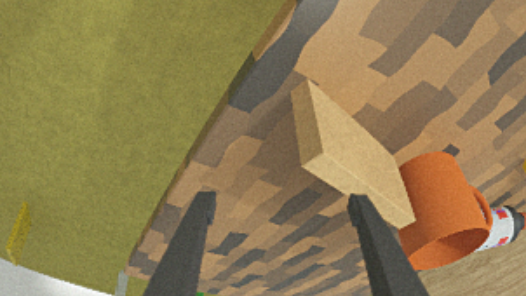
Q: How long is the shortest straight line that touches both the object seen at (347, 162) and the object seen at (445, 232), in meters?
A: 0.02 meters
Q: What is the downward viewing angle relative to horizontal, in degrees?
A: 43 degrees
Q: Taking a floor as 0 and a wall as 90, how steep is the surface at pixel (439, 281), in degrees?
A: 90 degrees
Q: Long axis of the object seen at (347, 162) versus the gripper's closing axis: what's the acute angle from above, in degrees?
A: 42 degrees
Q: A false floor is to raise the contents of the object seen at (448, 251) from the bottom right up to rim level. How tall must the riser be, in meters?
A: 0.09 meters
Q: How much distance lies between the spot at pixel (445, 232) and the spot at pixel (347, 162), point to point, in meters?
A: 0.14 meters
